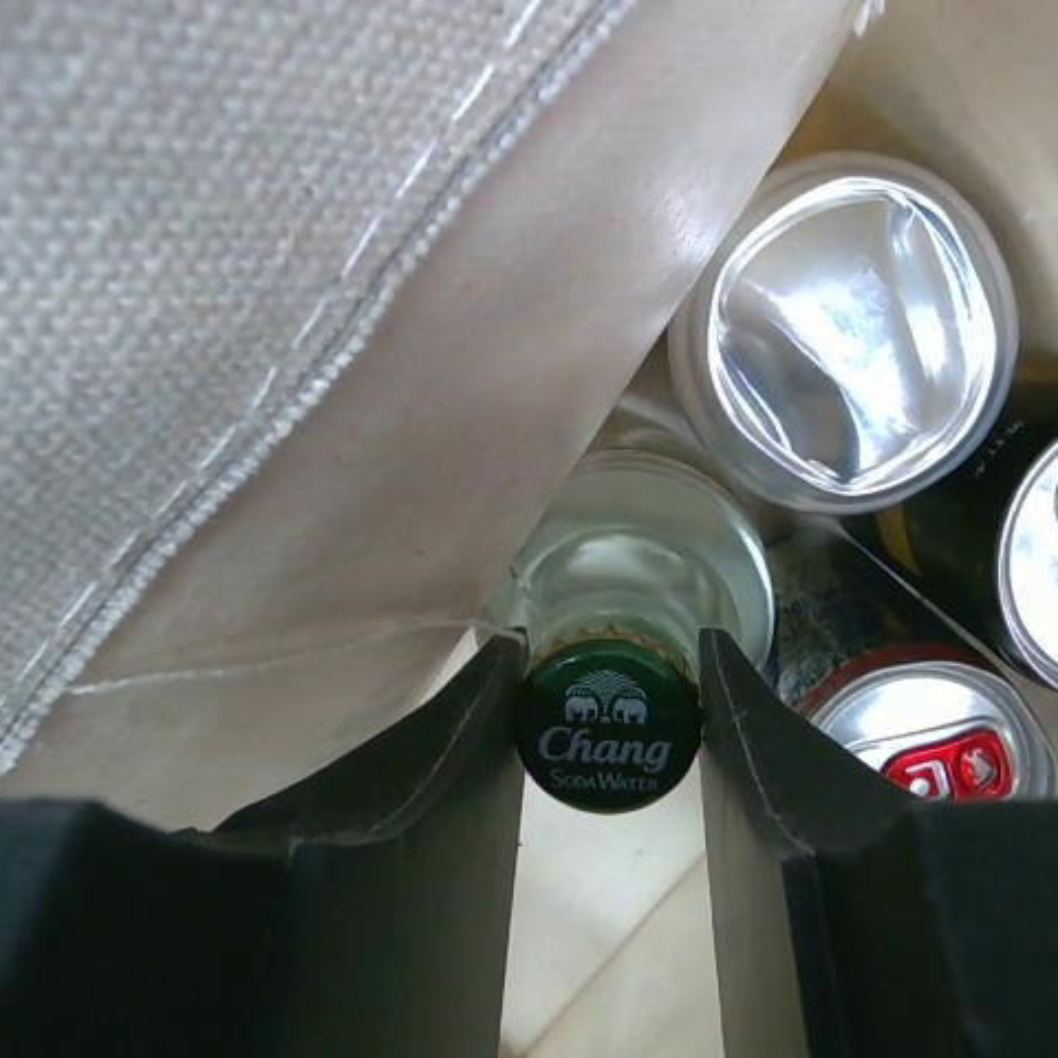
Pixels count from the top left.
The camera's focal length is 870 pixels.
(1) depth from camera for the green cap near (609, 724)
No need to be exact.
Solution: 123 millimetres
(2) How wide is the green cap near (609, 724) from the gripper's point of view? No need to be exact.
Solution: 26 millimetres
